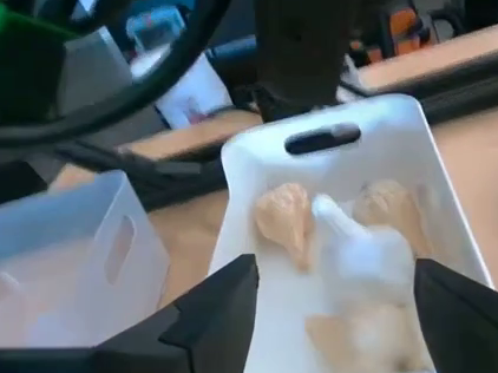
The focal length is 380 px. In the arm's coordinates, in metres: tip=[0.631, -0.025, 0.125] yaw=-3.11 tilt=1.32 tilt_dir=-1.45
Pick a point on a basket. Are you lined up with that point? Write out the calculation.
Basket: at (267, 157)
Where the gripper would land, going straight down: below the image
Error right in the image: about -0.058 m
Error up in the image: about 0.180 m
Image right, in the arm's axes = (cos(yaw), sin(yaw)) = (cos(-3.11), sin(-3.11)) = (-1.000, -0.032)
Image up, in the arm's axes = (-sin(yaw), cos(yaw)) = (0.032, -1.000)
Move = error right * image right + error up * image up = -0.058 * (-1.000, -0.032) + 0.180 * (0.032, -1.000) = (0.064, -0.178) m
Goal = tip + move = (0.631, -0.025) + (0.064, -0.178) = (0.695, -0.203) m
Distance to move = sqrt(0.064^2 + (-0.178)^2) = 0.189 m
Lined up (within 0.02 m)? 0.189 >= 0.02, so no
